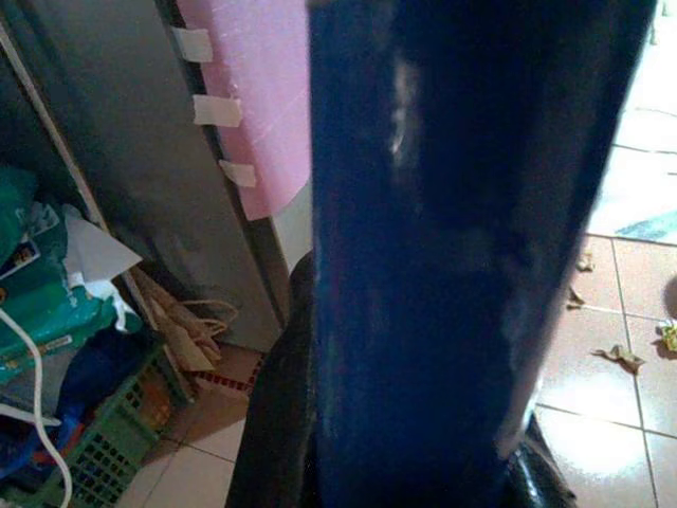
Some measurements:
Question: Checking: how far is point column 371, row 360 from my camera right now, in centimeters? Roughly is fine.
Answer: That's 6 cm.

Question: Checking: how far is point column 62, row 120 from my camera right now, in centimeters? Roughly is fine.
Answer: That's 64 cm.

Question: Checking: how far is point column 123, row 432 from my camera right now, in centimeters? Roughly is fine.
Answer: That's 73 cm.

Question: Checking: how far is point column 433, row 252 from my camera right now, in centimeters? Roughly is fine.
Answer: That's 5 cm.

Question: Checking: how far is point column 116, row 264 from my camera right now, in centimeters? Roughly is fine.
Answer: That's 62 cm.

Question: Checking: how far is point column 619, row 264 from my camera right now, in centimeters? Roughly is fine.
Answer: That's 109 cm.

